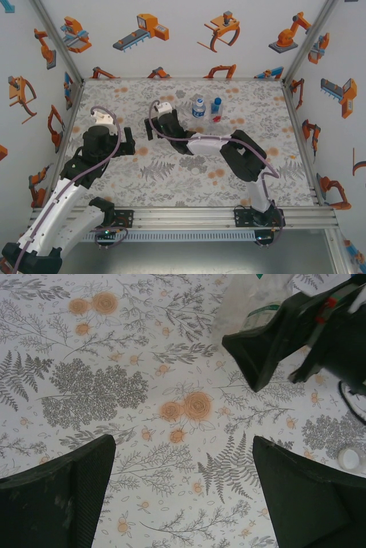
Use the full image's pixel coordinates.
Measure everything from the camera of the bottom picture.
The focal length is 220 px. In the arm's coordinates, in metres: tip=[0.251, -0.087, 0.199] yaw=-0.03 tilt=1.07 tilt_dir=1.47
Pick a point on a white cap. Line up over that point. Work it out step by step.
White cap: at (350, 458)
Going straight down, the gripper lands at: (168, 449)
Offset right in the picture ≈ 0.294 m
Offset up in the picture ≈ -0.014 m
Picture right, in the arm's axes = (cos(yaw), sin(yaw)) = (cos(-0.03), sin(-0.03)) = (1.000, -0.030)
Picture up, in the arm's axes = (-sin(yaw), cos(yaw)) = (0.030, 1.000)
Move = offset right · picture right + offset up · picture up = 0.294 · (1.000, -0.030) + (-0.014) · (0.030, 1.000) = (0.294, -0.023) m
New position = tip + move = (0.251, -0.087) + (0.294, -0.023) = (0.545, -0.110) m
Length of the move = √(0.294² + (-0.023)²) = 0.295 m
Lined up before moving (within 0.02 m)? 0.295 ≥ 0.02, so no
